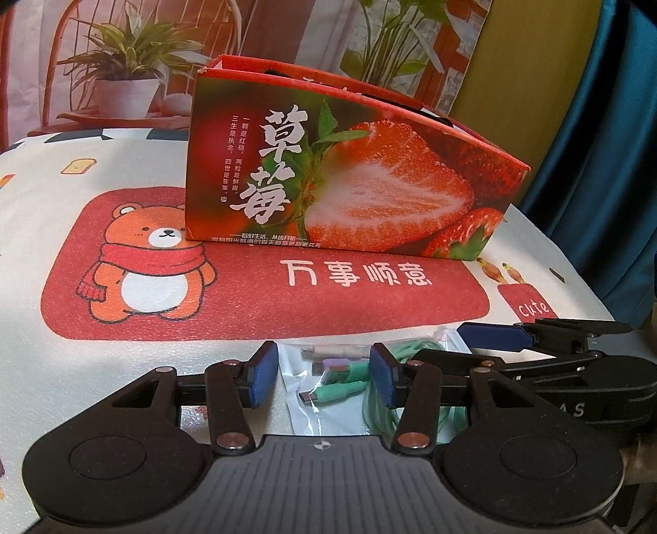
> Of the two, point (279, 164) and point (258, 243), which one is farther back?
point (258, 243)
> Which is at less depth: point (481, 264) or point (236, 33)?
point (481, 264)
> Need to know the nearer one: point (325, 360) or point (438, 36).
point (325, 360)
> Is the gap between the camera and point (362, 220) smaller than 60 centimetres?
yes
